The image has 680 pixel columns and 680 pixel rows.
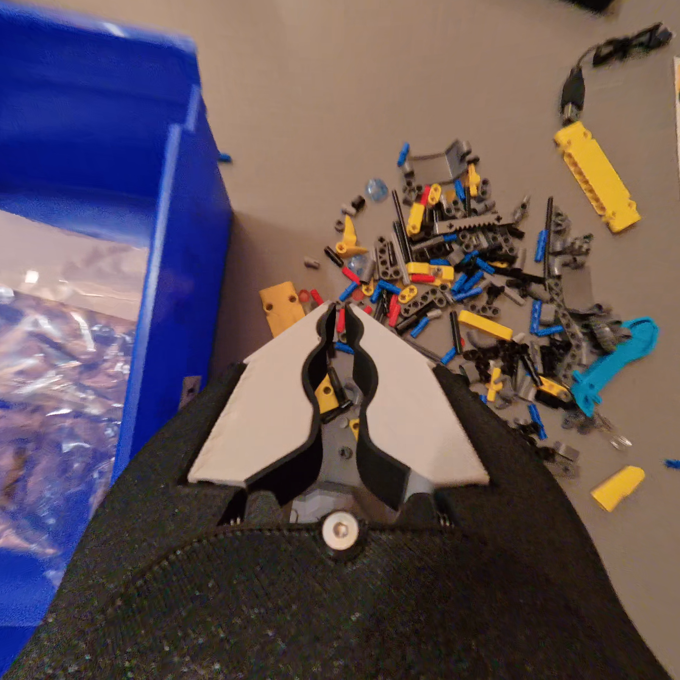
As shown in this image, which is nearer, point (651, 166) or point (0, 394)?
point (0, 394)

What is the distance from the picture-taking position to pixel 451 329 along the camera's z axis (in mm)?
215

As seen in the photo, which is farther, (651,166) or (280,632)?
(651,166)

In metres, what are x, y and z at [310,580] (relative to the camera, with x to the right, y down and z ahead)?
(-0.004, 0.036, 0.046)

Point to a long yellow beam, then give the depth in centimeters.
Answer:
(596,177), 22.7 centimeters

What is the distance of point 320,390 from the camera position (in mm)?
198

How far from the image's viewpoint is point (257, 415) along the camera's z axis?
0.079m

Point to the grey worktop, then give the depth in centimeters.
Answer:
(336, 92), 22.9 centimeters

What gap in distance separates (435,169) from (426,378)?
0.648 feet

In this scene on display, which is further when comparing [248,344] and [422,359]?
[248,344]

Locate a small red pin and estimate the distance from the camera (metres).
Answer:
(340, 320), 0.124 metres

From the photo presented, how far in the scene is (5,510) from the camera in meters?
0.165

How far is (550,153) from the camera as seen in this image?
0.236m

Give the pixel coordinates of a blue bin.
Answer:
[100,139]

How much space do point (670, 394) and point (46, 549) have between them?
0.417 metres

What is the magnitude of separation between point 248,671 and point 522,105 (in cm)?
34.2

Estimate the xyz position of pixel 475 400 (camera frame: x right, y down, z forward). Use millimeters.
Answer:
(37, 17, 83)

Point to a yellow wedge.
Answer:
[617, 487]

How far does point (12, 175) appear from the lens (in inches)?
7.83

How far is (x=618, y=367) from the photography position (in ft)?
0.694

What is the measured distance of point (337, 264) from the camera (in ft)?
0.686

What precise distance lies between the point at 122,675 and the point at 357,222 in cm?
22.3
